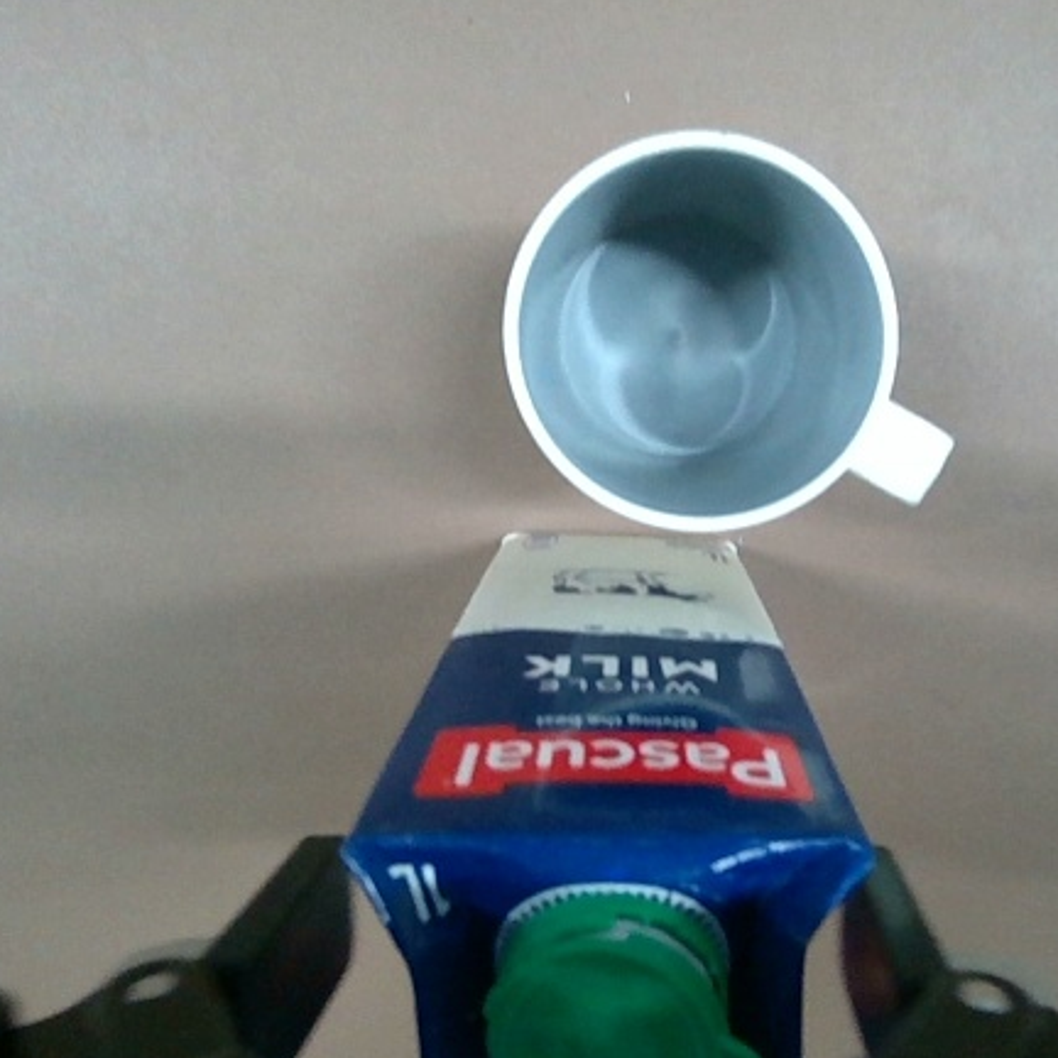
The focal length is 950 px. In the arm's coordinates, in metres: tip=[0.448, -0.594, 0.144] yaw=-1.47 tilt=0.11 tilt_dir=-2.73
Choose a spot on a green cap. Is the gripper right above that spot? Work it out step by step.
Green cap: at (608, 1032)
Where the gripper would land: (597, 905)
Gap right in the picture ≈ 0.003 m
Gap up in the picture ≈ 0.013 m, ignoring height (the point only appears below the landing spot because of the viewpoint)
Picture right, in the arm's axes = (cos(yaw), sin(yaw)) = (cos(-1.47), sin(-1.47)) = (0.101, -0.995)
Picture up, in the arm's axes = (-sin(yaw), cos(yaw)) = (0.995, 0.101)
Move = gap right × picture right + gap up × picture up = 0.003 × (0.101, -0.995) + 0.013 × (0.995, 0.101) = (0.013, -0.002) m
New position = tip + move = (0.448, -0.594) + (0.013, -0.002) = (0.461, -0.596) m
Distance to move = √(0.013² + (-0.002)²) = 0.013 m
Lined up (within 0.02 m)? 0.013 < 0.02, so yes
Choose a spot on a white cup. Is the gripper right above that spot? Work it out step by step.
White cup: at (701, 317)
Where the gripper would land: (597, 905)
Gap right in the picture ≈ 0.031 m
Gap up in the picture ≈ 0.104 m
Picture right, in the arm's axes = (cos(yaw), sin(yaw)) = (cos(-1.47), sin(-1.47)) = (0.101, -0.995)
Picture up, in the arm's axes = (-sin(yaw), cos(yaw)) = (0.995, 0.101)
Move = gap right × picture right + gap up × picture up = 0.031 × (0.101, -0.995) + 0.104 × (0.995, 0.101) = (0.107, -0.020) m
New position = tip + move = (0.448, -0.594) + (0.107, -0.020) = (0.555, -0.614) m
Distance to move = √(0.107² + (-0.020)²) = 0.109 m
Lined up (within 0.02 m)? 0.109 ≥ 0.02, so no
